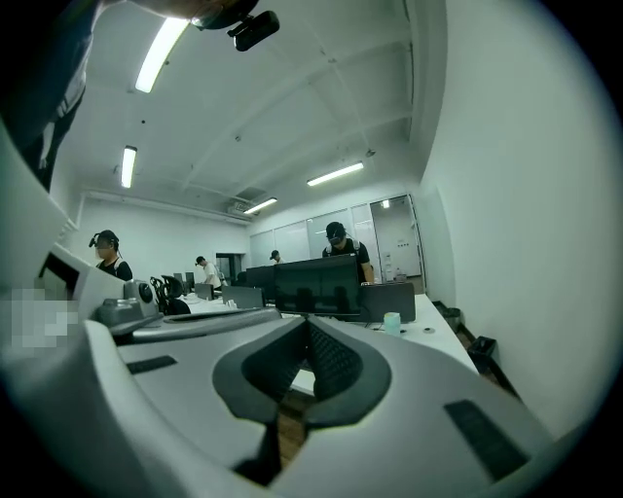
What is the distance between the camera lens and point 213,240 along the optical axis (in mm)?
4218

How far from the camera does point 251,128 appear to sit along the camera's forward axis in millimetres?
2142

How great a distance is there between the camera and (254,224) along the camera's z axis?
4.967 metres

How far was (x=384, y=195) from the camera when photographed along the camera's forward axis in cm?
291.0

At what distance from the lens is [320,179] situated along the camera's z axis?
283.4 centimetres

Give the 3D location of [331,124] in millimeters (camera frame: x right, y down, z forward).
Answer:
(375, -2304, 2272)

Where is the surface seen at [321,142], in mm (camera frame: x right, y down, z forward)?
(202, -2052, 2532)

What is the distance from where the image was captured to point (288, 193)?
13.773 ft

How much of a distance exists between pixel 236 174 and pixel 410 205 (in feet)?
13.763

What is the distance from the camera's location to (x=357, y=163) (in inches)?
93.88

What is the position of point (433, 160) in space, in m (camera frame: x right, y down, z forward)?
(1.729, -1.216, 1.545)

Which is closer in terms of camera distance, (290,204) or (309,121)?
(309,121)

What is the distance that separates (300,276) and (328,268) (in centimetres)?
20.9

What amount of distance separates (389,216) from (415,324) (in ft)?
9.713

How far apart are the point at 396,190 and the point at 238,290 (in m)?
3.382

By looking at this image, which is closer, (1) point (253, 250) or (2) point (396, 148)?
(2) point (396, 148)

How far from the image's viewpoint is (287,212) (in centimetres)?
422.3

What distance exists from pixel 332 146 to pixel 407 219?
2.335 metres

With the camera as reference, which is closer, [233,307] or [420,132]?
[233,307]

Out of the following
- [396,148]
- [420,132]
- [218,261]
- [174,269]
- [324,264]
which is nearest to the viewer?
[324,264]

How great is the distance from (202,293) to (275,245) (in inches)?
102.29

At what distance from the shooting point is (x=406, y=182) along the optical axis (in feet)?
8.746

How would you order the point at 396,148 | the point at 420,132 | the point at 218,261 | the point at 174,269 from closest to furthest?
the point at 420,132, the point at 396,148, the point at 174,269, the point at 218,261
